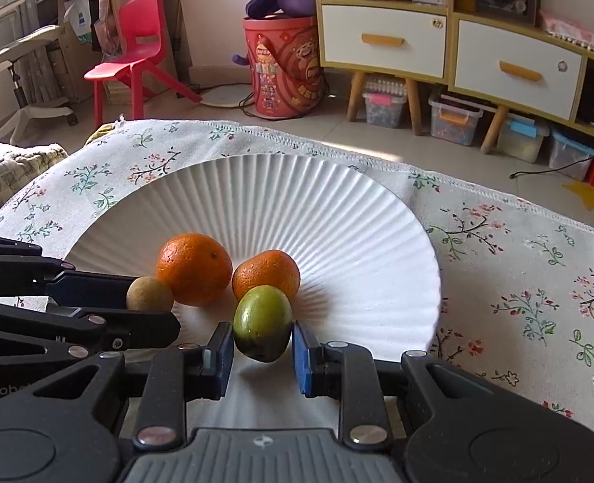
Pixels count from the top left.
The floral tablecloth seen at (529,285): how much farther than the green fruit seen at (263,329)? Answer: approximately 7.7 cm
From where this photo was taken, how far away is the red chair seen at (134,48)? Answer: approximately 119.9 cm
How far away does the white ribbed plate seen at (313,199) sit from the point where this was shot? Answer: approximately 23.3 cm
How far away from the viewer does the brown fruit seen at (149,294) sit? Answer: approximately 15.9 cm
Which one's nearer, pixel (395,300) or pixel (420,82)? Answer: pixel (395,300)
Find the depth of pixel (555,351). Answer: approximately 17.0 cm
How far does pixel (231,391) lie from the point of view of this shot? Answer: approximately 14.6 cm
